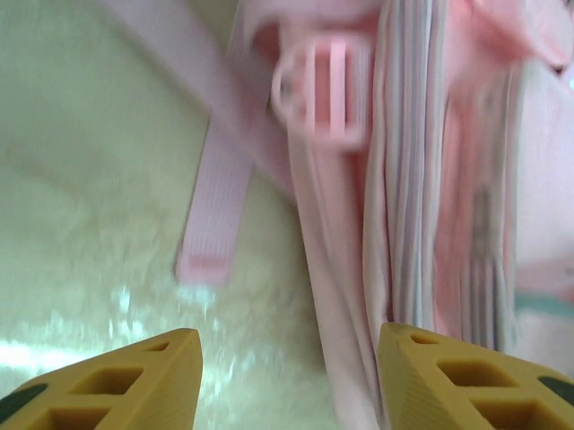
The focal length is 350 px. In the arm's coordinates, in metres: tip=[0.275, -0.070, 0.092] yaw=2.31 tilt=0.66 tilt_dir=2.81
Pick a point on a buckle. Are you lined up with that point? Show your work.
Buckle: at (318, 90)
Going straight down, the gripper lands at: (187, 265)
Error right in the picture ≈ 0.030 m
Error up in the picture ≈ 0.071 m
Picture right, in the arm's axes = (cos(yaw), sin(yaw)) = (cos(2.31), sin(2.31)) = (-0.674, 0.739)
Picture up, in the arm's axes = (-sin(yaw), cos(yaw)) = (-0.739, -0.674)
Move = error right * picture right + error up * picture up = 0.030 * (-0.674, 0.739) + 0.071 * (-0.739, -0.674) = (-0.073, -0.026) m
Target = tip + move = (0.275, -0.070) + (-0.073, -0.026) = (0.202, -0.096) m
Length of the move = sqrt((-0.073)^2 + (-0.026)^2) = 0.077 m
Lined up (within 0.02 m)? 0.077 >= 0.02, so no
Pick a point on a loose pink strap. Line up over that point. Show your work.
Loose pink strap: at (213, 219)
Going straight down, the gripper lands at: (187, 265)
Error right in the picture ≈ 0.014 m
Error up in the picture ≈ 0.020 m
Picture right, in the arm's axes = (cos(yaw), sin(yaw)) = (cos(2.31), sin(2.31)) = (-0.674, 0.739)
Picture up, in the arm's axes = (-sin(yaw), cos(yaw)) = (-0.739, -0.674)
Move = error right * picture right + error up * picture up = 0.014 * (-0.674, 0.739) + 0.020 * (-0.739, -0.674) = (-0.024, -0.003) m
Target = tip + move = (0.275, -0.070) + (-0.024, -0.003) = (0.251, -0.073) m
Length of the move = sqrt((-0.024)^2 + (-0.003)^2) = 0.024 m
Lined up to begin with (within 0.02 m)? 0.024 >= 0.02, so no
